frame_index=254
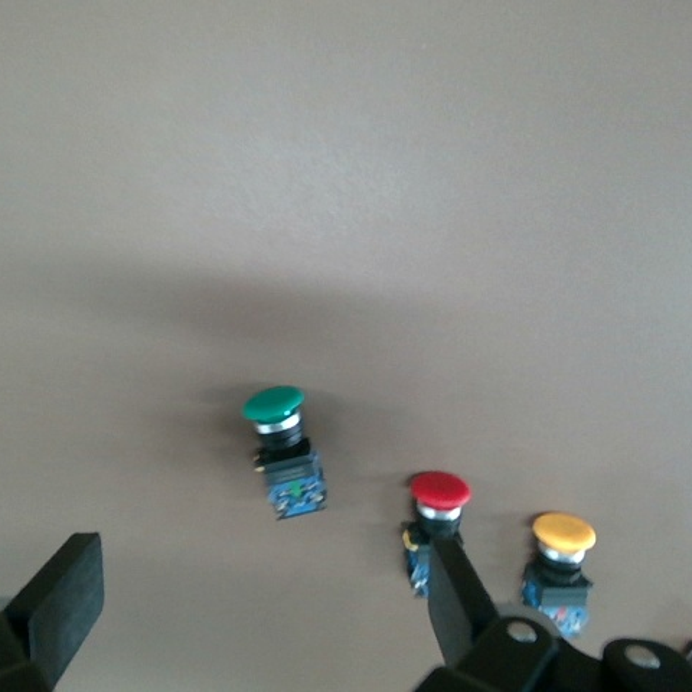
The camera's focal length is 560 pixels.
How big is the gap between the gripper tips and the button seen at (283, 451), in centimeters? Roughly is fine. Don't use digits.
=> nineteen centimetres
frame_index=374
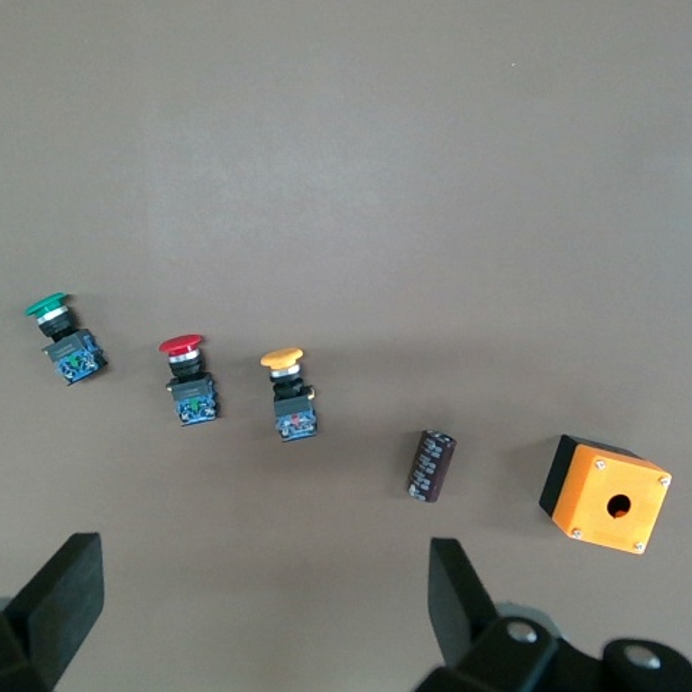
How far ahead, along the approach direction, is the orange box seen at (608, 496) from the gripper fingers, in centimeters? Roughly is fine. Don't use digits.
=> thirty centimetres
